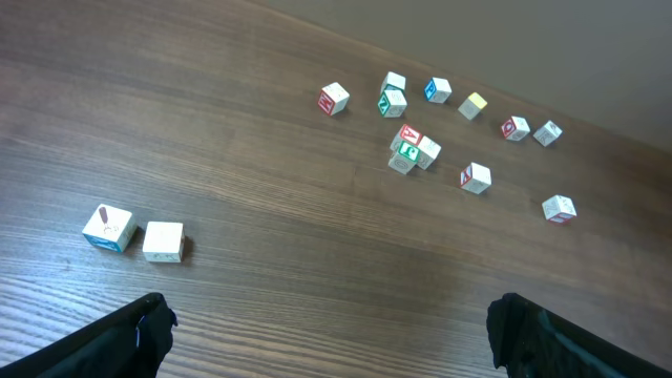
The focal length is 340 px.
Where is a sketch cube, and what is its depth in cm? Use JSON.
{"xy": [334, 98], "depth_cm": 47.3}
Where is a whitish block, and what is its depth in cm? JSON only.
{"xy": [164, 234], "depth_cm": 31.2}
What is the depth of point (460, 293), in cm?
41.2
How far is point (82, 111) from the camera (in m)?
0.380
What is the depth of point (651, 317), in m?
0.490
